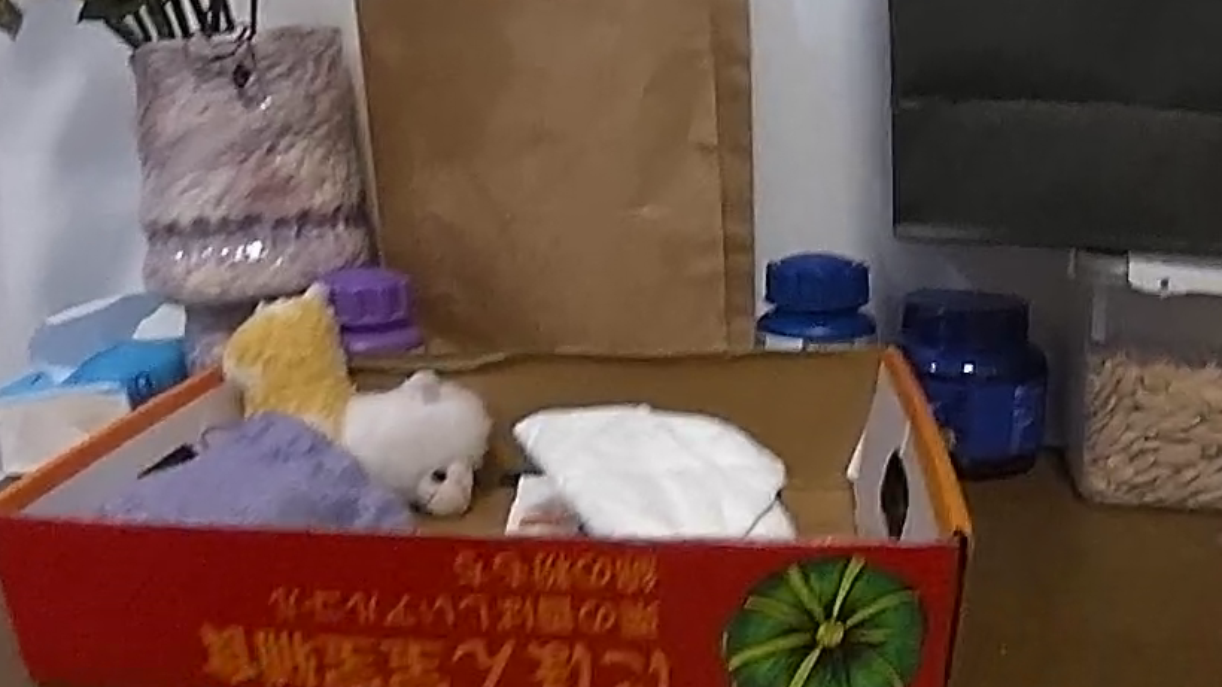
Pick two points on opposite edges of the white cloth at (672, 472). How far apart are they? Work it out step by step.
Actual size ≈ 8.1 cm
Endpoints: (541, 472), (786, 472)
Size in pixels = 786 - 541 = 245 px
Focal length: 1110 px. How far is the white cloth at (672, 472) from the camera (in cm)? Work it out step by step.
Depth = focal length × actual size / size in pixels = 1110 × 8.1 / 245 = 36.7 cm
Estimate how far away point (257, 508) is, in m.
0.386
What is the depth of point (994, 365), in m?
0.516
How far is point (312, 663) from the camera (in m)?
0.337
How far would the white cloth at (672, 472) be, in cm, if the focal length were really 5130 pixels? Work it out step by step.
Depth = focal length × actual size / size in pixels = 5130 × 8.1 / 245 = 169.6 cm
